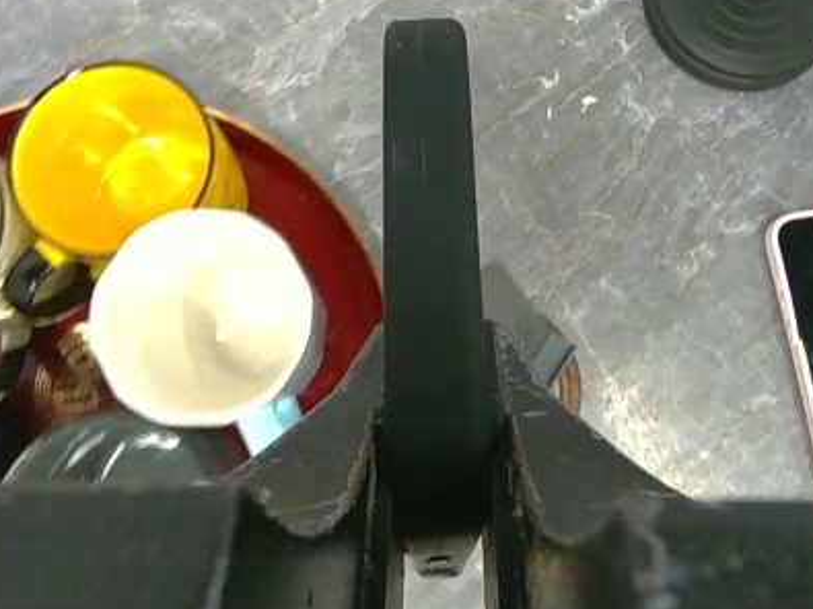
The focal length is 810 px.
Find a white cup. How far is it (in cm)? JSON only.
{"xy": [206, 309], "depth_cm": 30.9}
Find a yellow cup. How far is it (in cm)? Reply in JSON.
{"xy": [120, 149], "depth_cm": 39.4}
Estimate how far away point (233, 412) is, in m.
0.296
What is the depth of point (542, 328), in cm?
34.9
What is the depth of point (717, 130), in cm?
45.0
